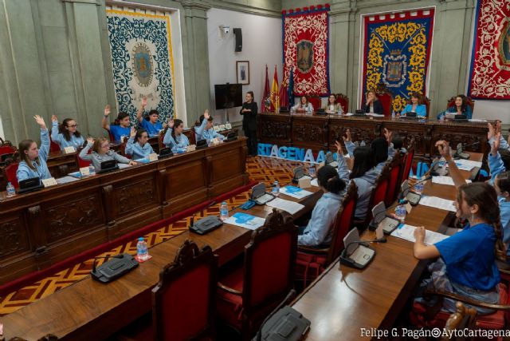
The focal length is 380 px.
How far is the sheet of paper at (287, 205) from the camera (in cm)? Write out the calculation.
Edge pixels: (265, 204), (304, 206)
Physical size ≈ 36.1 cm
Size in pixels = √((304 − 265)² + (206 − 204)²) = 39 px
Depth = focal length × physical size ÷ size in pixels = 380 × 36.1 ÷ 39 = 351.7 cm
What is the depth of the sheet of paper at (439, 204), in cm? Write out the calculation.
Edge pixels: (420, 199), (455, 206)
Physical size ≈ 33.0 cm
Size in pixels = √((455 − 420)² + (206 − 199)²) = 36 px
Depth = focal length × physical size ÷ size in pixels = 380 × 33.0 ÷ 36 = 348.3 cm
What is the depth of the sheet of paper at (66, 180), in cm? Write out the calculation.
Edge pixels: (57, 183), (78, 178)
Physical size ≈ 23.8 cm
Size in pixels = √((78 − 57)² + (183 − 178)²) = 22 px
Depth = focal length × physical size ÷ size in pixels = 380 × 23.8 ÷ 22 = 411.1 cm
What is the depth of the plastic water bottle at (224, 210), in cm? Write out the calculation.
Edge pixels: (223, 201), (224, 220)
Physical size ≈ 16.5 cm
Size in pixels = √((224 − 223)² + (220 − 201)²) = 19 px
Depth = focal length × physical size ÷ size in pixels = 380 × 16.5 ÷ 19 = 330.0 cm
